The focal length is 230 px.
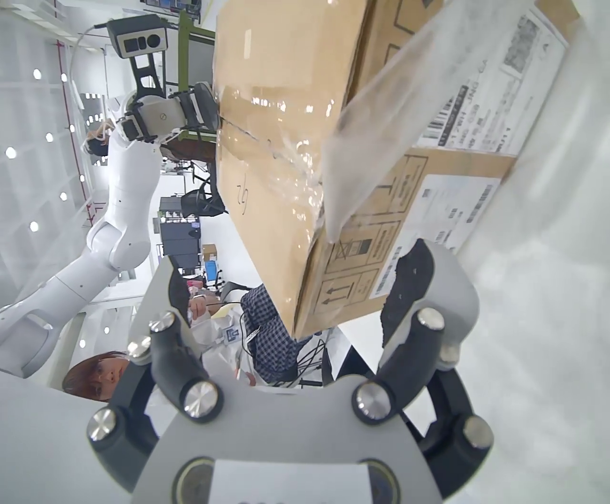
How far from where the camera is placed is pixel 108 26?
247mm

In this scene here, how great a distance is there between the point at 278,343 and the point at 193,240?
202.81 inches

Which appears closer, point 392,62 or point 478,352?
point 392,62

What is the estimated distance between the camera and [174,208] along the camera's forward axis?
537.1 centimetres

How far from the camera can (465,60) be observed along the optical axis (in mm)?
99

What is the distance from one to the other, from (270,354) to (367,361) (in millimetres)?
642

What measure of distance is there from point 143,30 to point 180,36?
4.773 ft

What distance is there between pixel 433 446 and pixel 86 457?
446mm

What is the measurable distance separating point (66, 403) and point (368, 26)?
55.9 cm

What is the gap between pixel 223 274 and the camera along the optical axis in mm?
4358

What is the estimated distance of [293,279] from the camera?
152 millimetres

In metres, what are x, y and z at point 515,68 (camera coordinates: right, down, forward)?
(0.130, -0.101, 0.115)

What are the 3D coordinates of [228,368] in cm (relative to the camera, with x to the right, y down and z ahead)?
(-26.9, 51.8, 91.2)

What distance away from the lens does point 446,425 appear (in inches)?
2.49

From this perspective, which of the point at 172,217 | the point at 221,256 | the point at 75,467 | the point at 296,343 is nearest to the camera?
the point at 75,467

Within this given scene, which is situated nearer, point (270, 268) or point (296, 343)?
point (270, 268)

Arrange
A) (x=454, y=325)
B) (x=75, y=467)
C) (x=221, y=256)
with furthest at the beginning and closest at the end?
(x=221, y=256)
(x=75, y=467)
(x=454, y=325)

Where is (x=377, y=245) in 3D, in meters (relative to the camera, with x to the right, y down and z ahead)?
(0.052, 0.002, 0.144)

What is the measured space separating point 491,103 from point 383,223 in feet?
0.306

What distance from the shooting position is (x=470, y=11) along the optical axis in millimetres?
88

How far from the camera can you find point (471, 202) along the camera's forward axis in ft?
0.529

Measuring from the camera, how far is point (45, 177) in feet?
14.587

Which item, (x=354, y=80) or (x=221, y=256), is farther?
(x=221, y=256)
